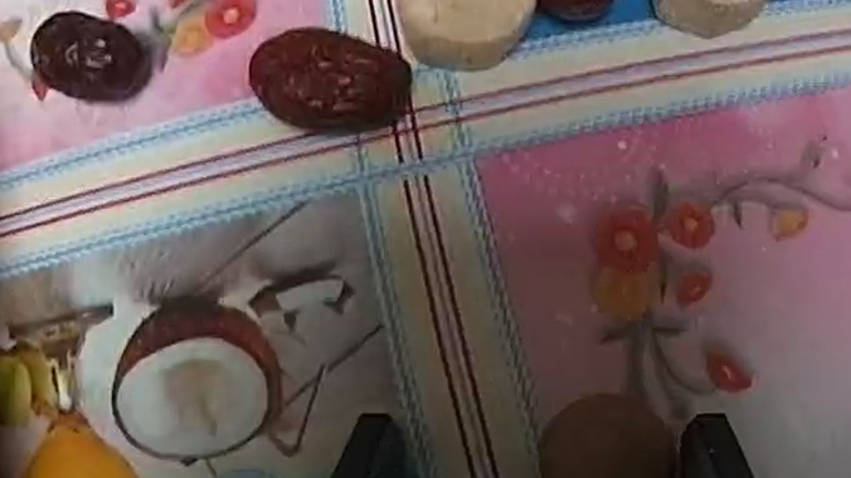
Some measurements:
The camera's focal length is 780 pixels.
Prompt: The dark date at 326,81 — real length?
[A] 3.0 cm
[B] 1.4 cm
Response: A

Prompt: Can you tell how far the dark date at 326,81 is from the camera?
[A] 25.5 cm
[B] 7.0 cm
[C] 48.9 cm
[D] 13.3 cm
Response: D

